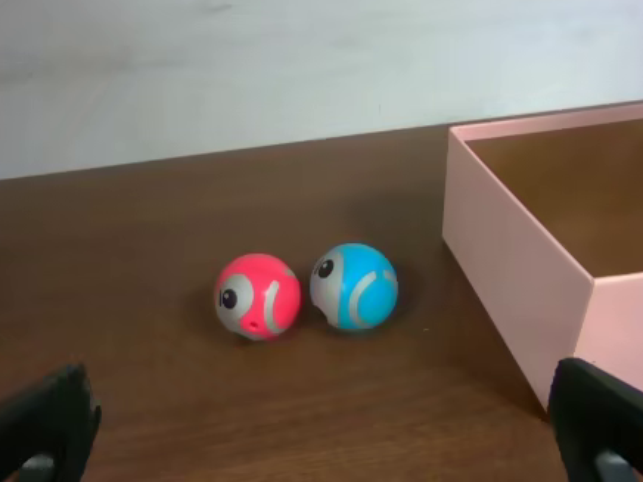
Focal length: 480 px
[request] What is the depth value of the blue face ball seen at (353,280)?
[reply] Approximately 0.302 m.
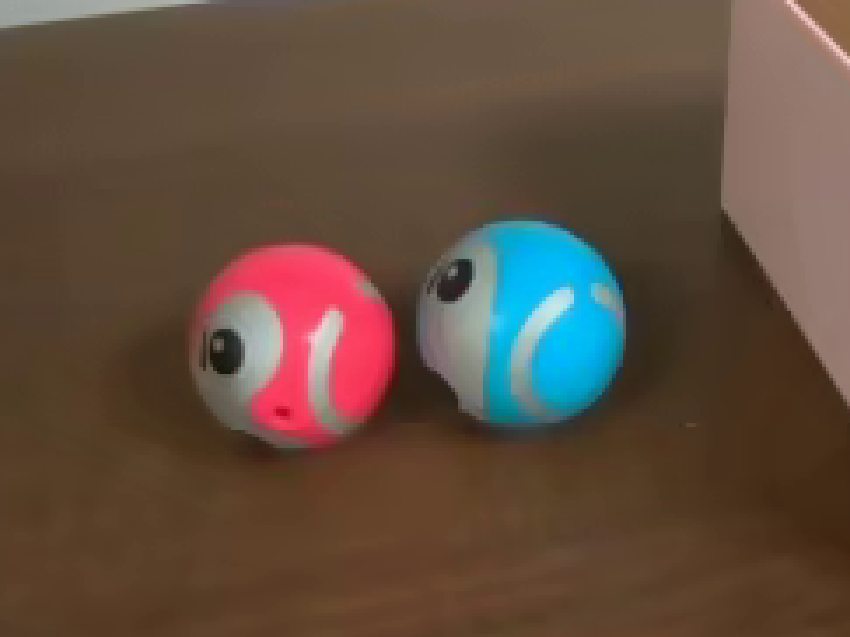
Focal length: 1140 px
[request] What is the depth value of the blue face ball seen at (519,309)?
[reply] Approximately 0.300 m.
